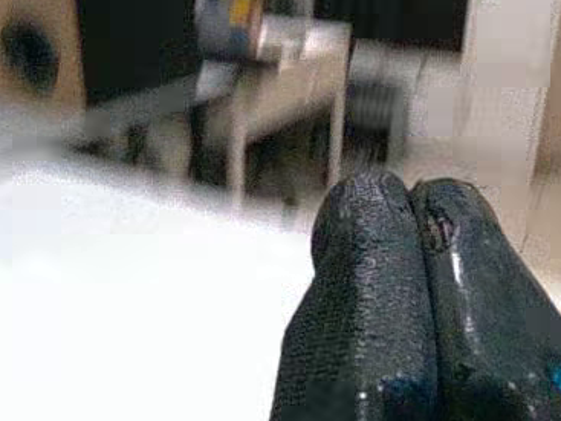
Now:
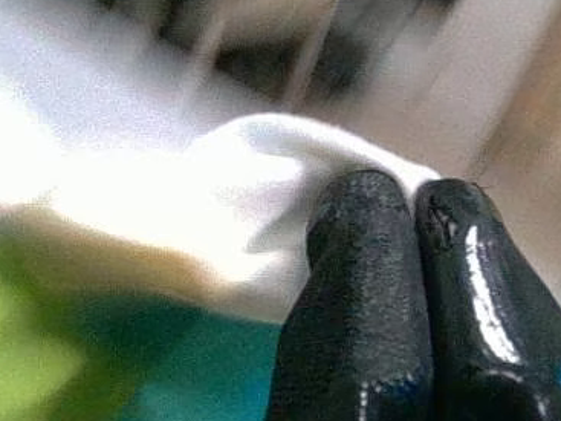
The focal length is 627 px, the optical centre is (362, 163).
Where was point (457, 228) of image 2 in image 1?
on the gripper
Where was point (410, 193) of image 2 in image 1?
on the gripper
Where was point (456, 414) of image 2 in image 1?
on the gripper
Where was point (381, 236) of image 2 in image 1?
on the gripper
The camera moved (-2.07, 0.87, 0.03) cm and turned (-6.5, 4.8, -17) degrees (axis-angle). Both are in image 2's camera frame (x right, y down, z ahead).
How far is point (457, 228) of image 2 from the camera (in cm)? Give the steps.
Match in image 1: it moves with the camera, so can't triangulate
Estimated depth ~ 7.5 cm
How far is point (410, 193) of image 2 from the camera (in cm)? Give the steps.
Match in image 1: it moves with the camera, so can't triangulate
Estimated depth ~ 8.8 cm
